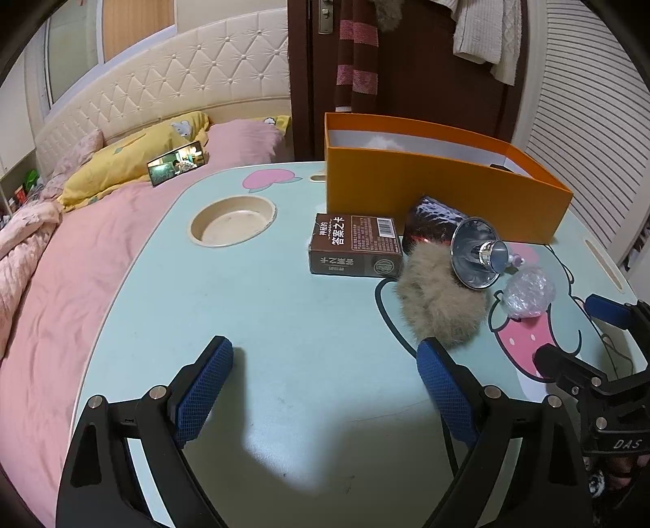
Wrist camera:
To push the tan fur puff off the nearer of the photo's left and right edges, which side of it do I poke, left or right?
left
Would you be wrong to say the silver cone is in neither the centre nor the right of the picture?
yes
